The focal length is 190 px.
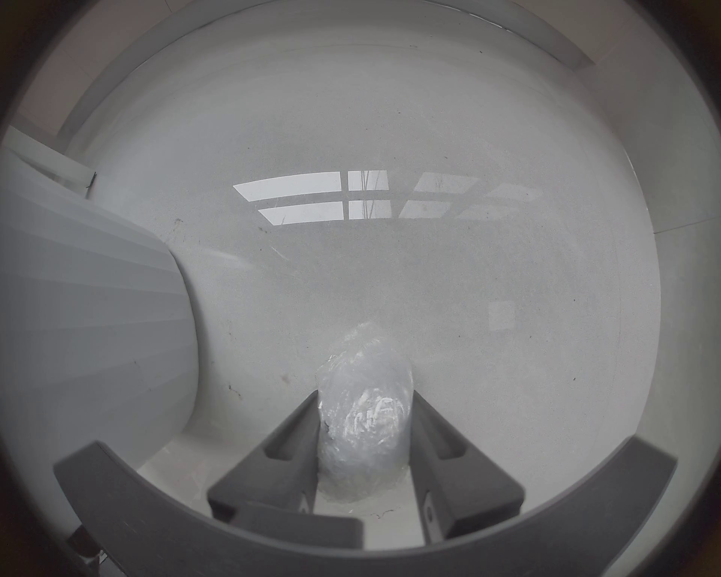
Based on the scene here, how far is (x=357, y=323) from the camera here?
0.110 m

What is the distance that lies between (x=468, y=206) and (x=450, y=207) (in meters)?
0.015

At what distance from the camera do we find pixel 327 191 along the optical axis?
0.115m

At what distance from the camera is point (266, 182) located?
4.51 inches

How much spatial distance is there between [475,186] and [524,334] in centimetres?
11.3

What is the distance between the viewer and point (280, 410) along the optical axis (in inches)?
4.10

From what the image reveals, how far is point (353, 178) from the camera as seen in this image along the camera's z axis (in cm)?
11.6

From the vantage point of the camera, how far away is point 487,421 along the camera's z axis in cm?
10.7

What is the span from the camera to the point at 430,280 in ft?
0.371

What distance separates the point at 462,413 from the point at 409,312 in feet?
0.262

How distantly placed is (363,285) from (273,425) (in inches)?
4.23

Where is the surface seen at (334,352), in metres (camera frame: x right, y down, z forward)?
(-0.015, 0.037, 0.108)

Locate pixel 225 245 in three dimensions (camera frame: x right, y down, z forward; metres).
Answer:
(-0.090, -0.029, 0.111)

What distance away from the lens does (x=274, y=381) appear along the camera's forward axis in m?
0.105

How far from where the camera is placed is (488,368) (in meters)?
0.109

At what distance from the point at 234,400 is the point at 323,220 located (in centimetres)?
13.1

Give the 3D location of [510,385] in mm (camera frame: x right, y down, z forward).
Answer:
(108, 69, 109)

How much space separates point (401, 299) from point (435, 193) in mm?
75
